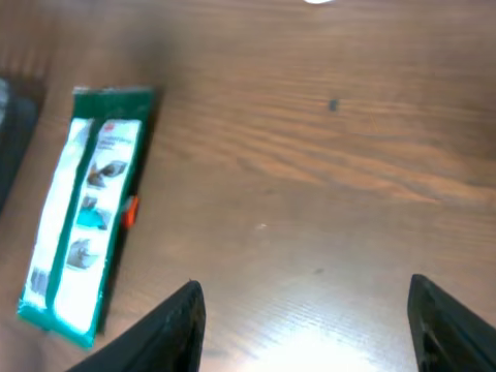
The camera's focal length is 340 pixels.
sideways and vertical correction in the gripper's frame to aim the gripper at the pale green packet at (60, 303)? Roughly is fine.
left 28 cm; down 21 cm

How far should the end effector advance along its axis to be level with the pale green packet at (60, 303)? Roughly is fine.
22 cm

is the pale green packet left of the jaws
yes

